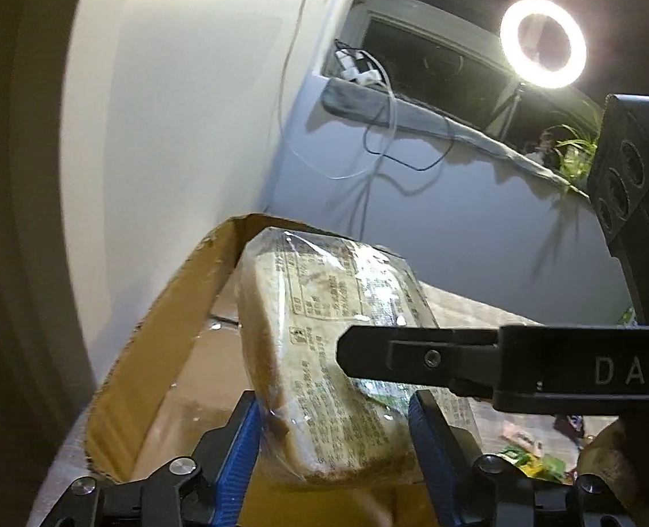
[request] From the camera, how far is the spot at pixel (539, 494)?
[reply] About 58 millimeters from the camera.
[request] How much more remote from the camera is the spot at pixel (404, 107) than the spot at pixel (221, 261)?
[reply] 389 millimeters, approximately.
[request] Compared with the spot at pixel (305, 470), is the spot at pixel (296, 386) closer to the camera? Reply YES or NO.
[reply] NO
[request] From the camera, how far is the spot at pixel (344, 404)?
[reply] 123 millimeters from the camera.
[request] How far is the spot at pixel (107, 107) from where the picture was taken?
[reply] Approximately 137 millimeters.
